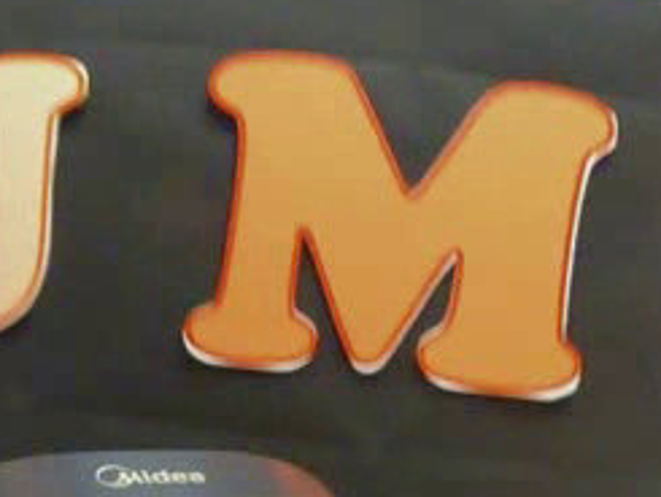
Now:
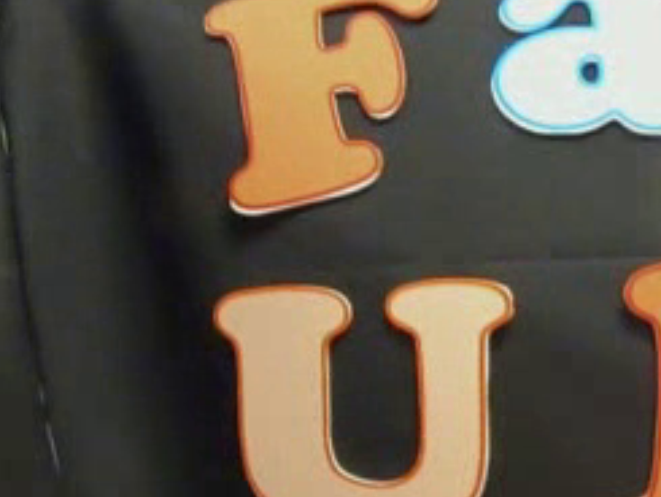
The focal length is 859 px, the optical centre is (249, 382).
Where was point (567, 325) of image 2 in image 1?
[148, 113]
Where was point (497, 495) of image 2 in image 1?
[58, 291]
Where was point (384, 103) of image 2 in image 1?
out of view
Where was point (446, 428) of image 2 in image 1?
[9, 212]
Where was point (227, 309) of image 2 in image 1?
out of view
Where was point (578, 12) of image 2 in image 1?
out of view
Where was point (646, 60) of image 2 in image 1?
out of view
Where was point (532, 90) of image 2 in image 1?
out of view
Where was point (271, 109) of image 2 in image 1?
out of view
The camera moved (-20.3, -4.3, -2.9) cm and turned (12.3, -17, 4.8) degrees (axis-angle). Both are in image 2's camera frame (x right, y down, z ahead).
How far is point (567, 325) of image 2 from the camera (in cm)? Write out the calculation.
In image 1: (148, 113)
Lens distortion: too large to triangulate
Estimated depth ≈ 83.5 cm
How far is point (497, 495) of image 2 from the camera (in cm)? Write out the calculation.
In image 1: (58, 291)
Lens distortion: too large to triangulate
Estimated depth ≈ 87.6 cm
